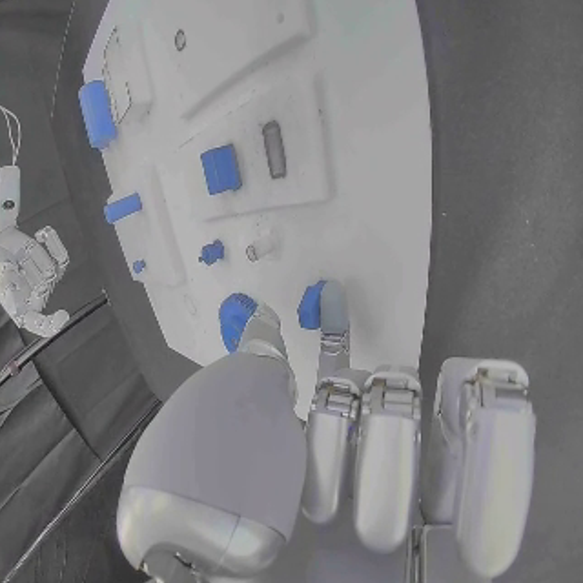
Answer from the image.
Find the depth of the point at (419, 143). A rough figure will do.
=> 4 inches
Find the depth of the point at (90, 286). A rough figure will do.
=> 32 inches
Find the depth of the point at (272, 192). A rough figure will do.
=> 6 inches
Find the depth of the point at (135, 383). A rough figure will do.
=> 43 inches
